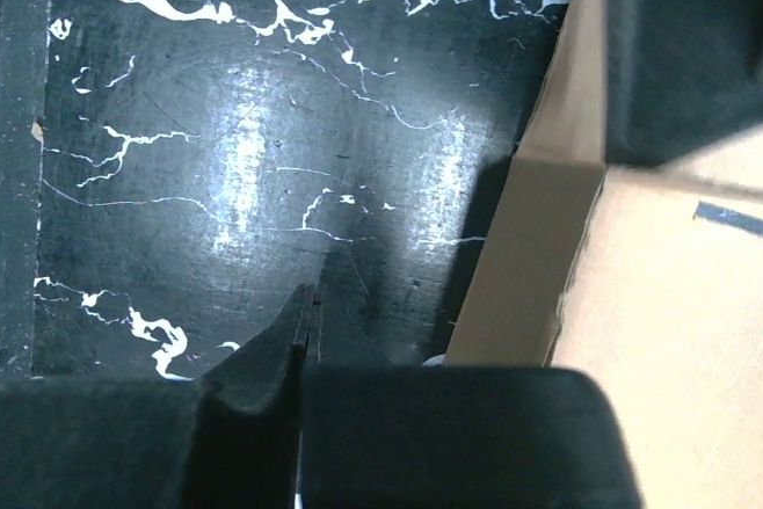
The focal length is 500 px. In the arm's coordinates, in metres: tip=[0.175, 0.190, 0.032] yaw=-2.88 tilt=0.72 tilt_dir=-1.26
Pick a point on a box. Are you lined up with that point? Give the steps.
Box: pixel (652, 280)
Where the gripper would land, going straight down: (318, 279)
Gap right in the picture ≈ 0.110 m
Gap up in the picture ≈ 0.001 m
Picture right, in the arm's axes = (cos(yaw), sin(yaw)) = (cos(-2.88), sin(-2.88)) = (-0.966, -0.259)
Picture up, in the arm's axes = (-sin(yaw), cos(yaw)) = (0.259, -0.966)
Move = gap right · picture right + gap up · picture up = 0.110 · (-0.966, -0.259) + 0.001 · (0.259, -0.966) = (-0.106, -0.029) m
Target = tip + move = (0.175, 0.190) + (-0.106, -0.029) = (0.069, 0.161) m
Length of the move = √((-0.106)² + (-0.029)²) = 0.110 m
Lined up (within 0.02 m)? 0.110 ≥ 0.02, so no
